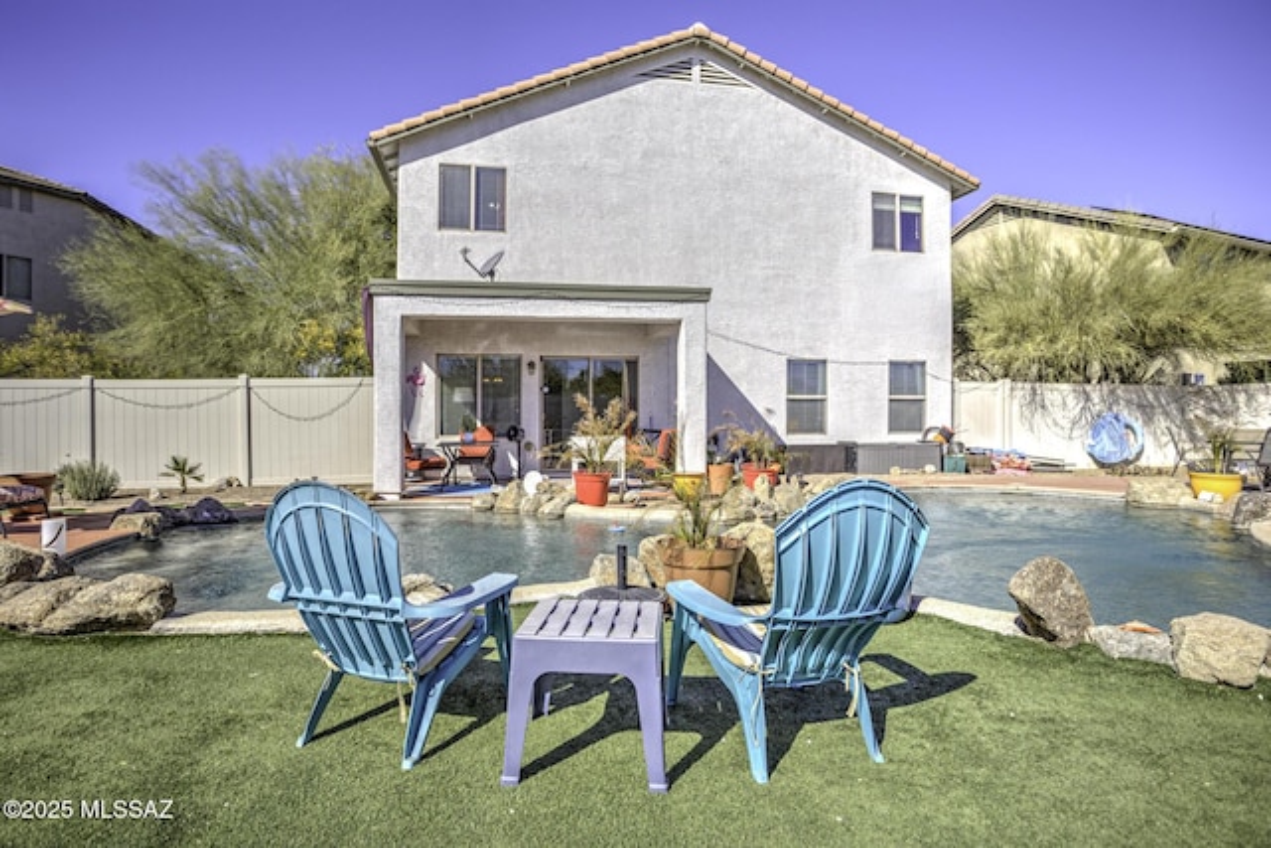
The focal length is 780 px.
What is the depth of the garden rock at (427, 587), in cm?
568.0
